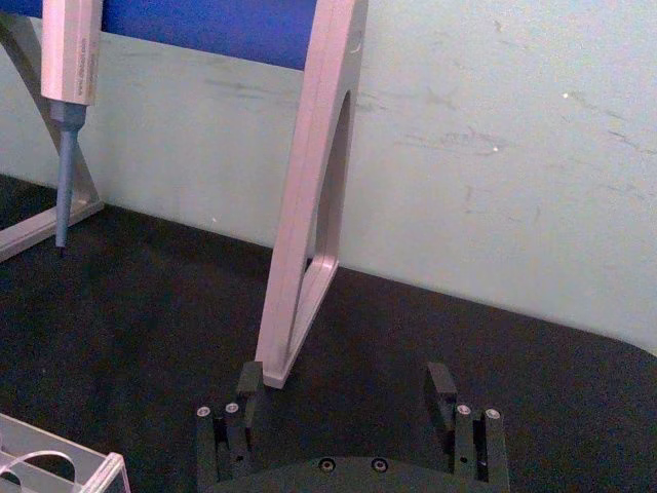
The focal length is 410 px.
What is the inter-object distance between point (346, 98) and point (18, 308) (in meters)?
0.302

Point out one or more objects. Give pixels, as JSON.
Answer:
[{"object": "rack", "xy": [73, 465]}]

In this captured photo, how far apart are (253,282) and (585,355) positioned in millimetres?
317

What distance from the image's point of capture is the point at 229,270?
0.396 meters

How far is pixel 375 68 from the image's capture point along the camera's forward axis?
34.1cm

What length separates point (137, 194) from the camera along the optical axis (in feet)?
1.514

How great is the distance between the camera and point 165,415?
0.862 ft

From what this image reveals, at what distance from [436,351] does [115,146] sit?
39.3 cm

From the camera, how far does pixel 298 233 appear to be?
0.253m

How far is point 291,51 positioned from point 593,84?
0.789ft

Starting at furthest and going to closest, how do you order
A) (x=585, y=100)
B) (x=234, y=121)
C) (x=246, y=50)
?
(x=234, y=121)
(x=585, y=100)
(x=246, y=50)

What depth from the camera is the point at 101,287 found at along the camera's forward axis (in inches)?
13.85

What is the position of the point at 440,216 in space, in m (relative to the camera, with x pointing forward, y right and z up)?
(0.388, 0.110, 0.029)

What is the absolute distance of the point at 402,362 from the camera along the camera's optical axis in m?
0.330

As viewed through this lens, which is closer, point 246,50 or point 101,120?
point 246,50

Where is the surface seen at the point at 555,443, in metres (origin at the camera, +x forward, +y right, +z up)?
(0.288, 0.165, -0.141)

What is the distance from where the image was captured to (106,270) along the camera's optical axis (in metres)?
0.371

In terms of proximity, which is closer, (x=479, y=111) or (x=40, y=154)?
(x=479, y=111)
